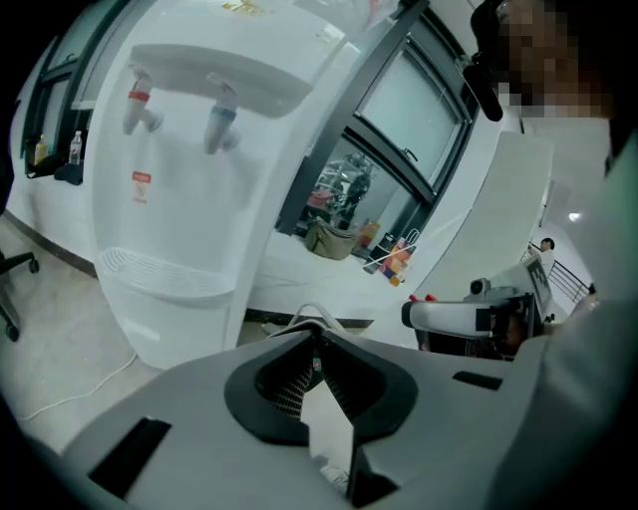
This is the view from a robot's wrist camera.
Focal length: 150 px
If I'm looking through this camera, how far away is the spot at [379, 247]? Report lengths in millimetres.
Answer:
804
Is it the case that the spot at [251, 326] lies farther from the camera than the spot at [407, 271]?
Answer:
no
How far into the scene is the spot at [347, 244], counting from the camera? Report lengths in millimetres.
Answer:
733
